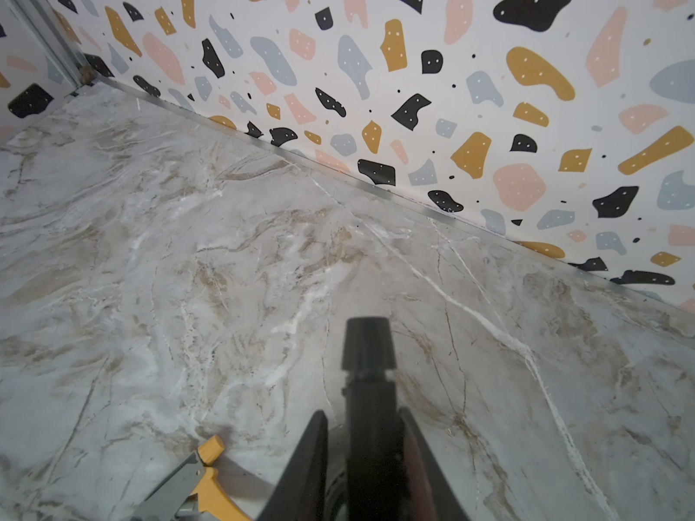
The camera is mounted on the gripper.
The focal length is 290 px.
Input: does the black nozzle @ [368, 361] sit closer to the lens than the grey-and-orange nozzle @ [194, 487] does
Write 1 for yes and 0 for no.
Output: 1
Input: Estimate the distance from the camera to the point at [190, 232].
Output: roughly 13.7 inches
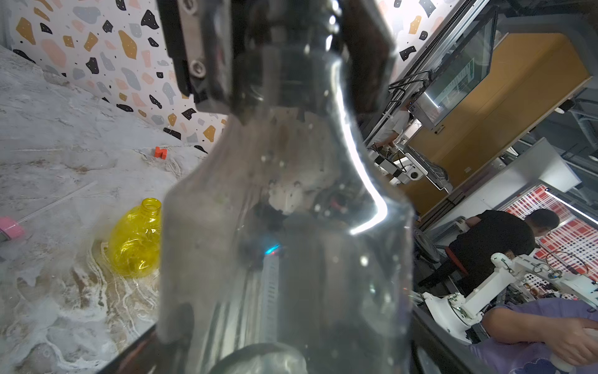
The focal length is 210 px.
Input: does the point at [417, 330] sit closer to the lens than the yellow bottle @ [136, 239] does
Write 1 for yes and 0 for no.
Output: 1
Input: Estimate the distance from the camera to the point at [54, 139].
Output: roughly 17.7 inches
